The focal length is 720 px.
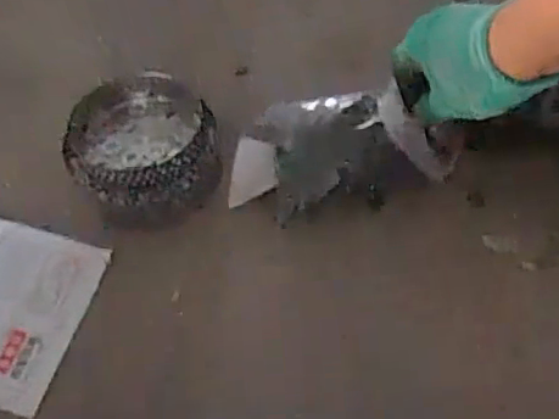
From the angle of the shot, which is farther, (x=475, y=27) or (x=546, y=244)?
(x=546, y=244)

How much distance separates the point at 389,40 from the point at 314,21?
0.122m

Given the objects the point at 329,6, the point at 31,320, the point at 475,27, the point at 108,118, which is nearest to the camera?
the point at 475,27

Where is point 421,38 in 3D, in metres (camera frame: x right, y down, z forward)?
(0.099, -0.118, 0.495)

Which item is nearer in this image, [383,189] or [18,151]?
[383,189]

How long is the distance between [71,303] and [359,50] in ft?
2.326

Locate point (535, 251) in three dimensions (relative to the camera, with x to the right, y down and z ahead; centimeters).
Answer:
(19.8, 3.3, 55.2)

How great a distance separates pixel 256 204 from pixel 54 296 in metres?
0.173

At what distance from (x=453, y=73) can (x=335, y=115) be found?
4.57 inches

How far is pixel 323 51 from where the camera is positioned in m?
1.127

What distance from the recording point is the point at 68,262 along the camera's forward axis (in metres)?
0.563

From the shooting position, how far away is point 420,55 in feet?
1.642

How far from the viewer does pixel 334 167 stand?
55.1cm

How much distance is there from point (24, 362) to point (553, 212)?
41.3cm

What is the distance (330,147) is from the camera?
1.820 ft

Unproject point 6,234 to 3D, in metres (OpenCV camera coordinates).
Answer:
(-0.218, 0.020, 0.580)

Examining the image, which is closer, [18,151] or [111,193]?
[111,193]

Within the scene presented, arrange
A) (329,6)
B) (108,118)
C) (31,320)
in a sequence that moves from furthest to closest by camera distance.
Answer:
(329,6) > (108,118) > (31,320)

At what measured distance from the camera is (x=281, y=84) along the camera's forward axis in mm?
1177

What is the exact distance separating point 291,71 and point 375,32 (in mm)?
154

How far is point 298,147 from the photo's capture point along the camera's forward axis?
562mm

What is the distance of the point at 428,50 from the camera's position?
0.489 metres

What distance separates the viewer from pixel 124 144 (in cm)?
58.6
